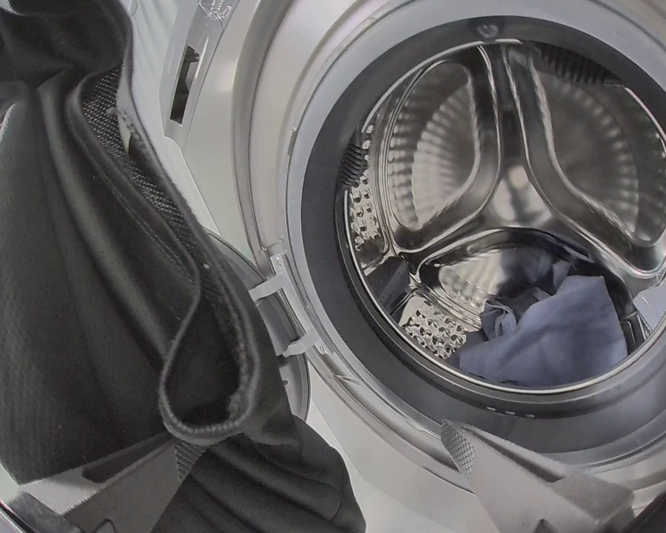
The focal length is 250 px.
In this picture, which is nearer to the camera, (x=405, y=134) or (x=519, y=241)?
(x=519, y=241)

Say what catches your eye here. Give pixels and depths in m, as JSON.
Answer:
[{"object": "drum", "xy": [519, 217], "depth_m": 0.320}]

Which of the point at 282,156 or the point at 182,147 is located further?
the point at 182,147

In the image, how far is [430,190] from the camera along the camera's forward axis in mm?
417

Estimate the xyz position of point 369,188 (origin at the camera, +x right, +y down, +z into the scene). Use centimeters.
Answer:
(7.0, -14.8, 46.7)

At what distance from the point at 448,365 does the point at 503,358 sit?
0.068 meters

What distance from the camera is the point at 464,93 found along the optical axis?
30.8cm

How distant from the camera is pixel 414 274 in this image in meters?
0.509

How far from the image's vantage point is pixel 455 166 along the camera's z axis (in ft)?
1.188

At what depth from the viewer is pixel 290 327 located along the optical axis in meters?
0.280

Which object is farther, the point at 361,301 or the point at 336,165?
the point at 361,301

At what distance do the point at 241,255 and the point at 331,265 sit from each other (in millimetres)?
101

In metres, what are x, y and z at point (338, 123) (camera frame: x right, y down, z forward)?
(0.005, -0.095, 0.155)

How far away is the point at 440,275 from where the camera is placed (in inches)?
18.69

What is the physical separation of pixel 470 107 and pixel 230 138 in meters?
0.329

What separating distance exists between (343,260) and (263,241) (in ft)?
0.301

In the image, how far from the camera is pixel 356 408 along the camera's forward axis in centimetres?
30.2

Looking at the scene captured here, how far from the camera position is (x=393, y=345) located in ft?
0.919
